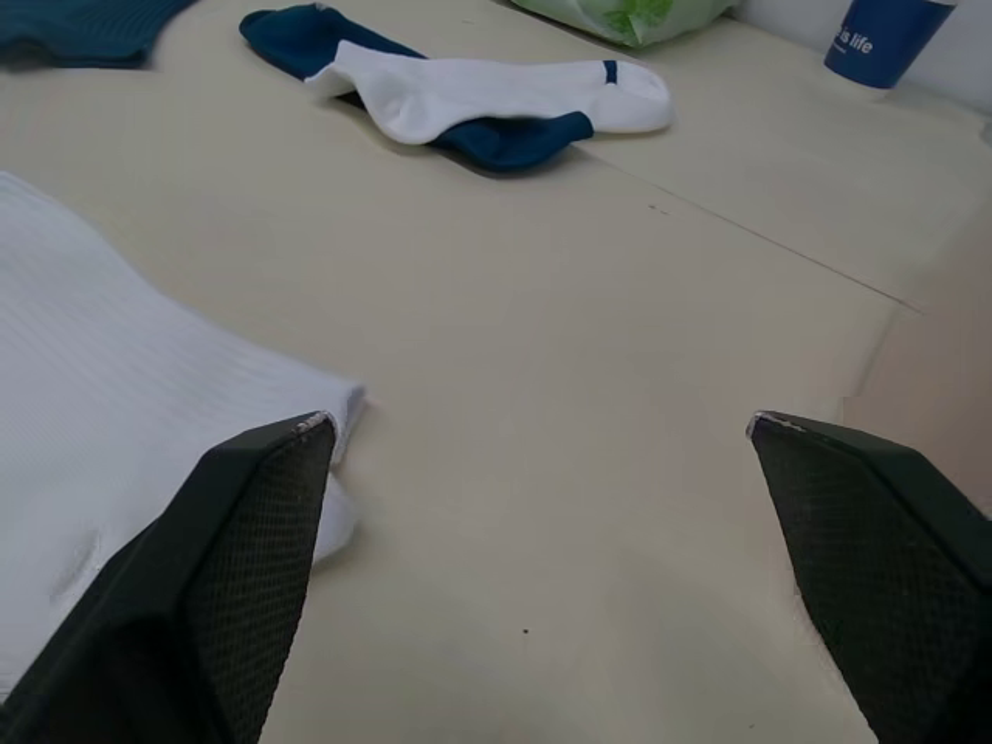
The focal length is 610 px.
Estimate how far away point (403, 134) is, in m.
0.283
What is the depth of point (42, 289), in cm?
18.4
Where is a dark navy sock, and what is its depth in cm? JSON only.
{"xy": [298, 39], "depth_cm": 33.6}
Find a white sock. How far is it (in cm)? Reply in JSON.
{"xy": [414, 99], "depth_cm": 30.2}
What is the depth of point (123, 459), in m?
0.149
